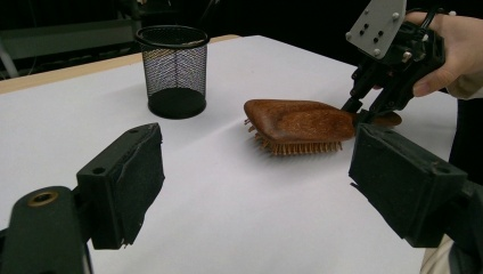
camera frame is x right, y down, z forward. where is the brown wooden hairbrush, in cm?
(6.7, -1.1, 27.7)
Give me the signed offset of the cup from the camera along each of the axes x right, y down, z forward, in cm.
(-8.8, -4.2, 32.1)
